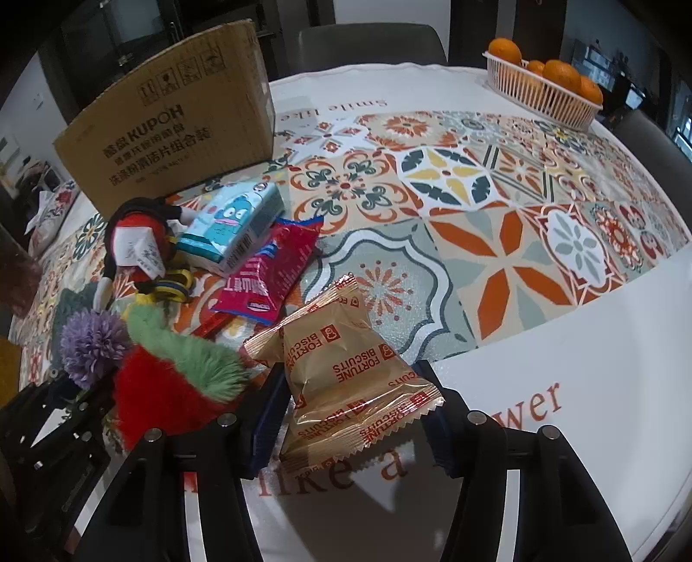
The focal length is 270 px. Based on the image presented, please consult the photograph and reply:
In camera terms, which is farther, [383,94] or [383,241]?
[383,94]

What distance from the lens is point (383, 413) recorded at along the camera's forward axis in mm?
83

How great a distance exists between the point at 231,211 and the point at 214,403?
12.4cm

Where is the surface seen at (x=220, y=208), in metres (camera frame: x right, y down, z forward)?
(-0.091, -0.063, 0.164)

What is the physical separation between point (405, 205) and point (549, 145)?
0.874 ft

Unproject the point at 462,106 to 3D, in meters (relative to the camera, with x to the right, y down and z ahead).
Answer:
(0.160, -0.272, 0.282)

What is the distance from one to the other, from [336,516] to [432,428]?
0.07 metres

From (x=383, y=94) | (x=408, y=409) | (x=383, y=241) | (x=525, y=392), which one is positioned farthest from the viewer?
(x=383, y=94)

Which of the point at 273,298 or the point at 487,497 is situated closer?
the point at 487,497

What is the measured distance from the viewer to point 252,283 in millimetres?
136

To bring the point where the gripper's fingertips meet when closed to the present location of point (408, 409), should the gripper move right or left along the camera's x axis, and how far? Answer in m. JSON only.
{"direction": "right", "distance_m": 0.018}

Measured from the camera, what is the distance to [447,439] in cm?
6.9

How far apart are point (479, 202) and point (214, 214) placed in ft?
0.66

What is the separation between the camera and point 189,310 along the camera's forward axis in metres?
0.16

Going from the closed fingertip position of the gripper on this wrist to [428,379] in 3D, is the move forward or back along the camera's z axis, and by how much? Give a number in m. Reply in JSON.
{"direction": "back", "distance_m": 0.031}

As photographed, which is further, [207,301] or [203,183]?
[203,183]

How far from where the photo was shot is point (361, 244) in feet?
0.57

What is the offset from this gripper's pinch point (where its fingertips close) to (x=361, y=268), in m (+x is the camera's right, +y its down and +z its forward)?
(0.006, -0.055, 0.036)

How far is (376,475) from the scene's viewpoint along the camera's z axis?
110 mm

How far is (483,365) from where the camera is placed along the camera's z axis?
130 mm

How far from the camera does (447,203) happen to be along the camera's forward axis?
0.612 ft

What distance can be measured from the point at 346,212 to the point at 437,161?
0.356ft

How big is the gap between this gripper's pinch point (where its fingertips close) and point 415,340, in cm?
3.9

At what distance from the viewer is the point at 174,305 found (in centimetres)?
16.4

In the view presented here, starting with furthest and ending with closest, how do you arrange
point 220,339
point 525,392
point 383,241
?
point 383,241 > point 220,339 > point 525,392

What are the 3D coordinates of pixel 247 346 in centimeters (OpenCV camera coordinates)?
(-5.0, 2.3, 12.1)

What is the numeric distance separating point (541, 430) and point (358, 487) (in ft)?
0.29
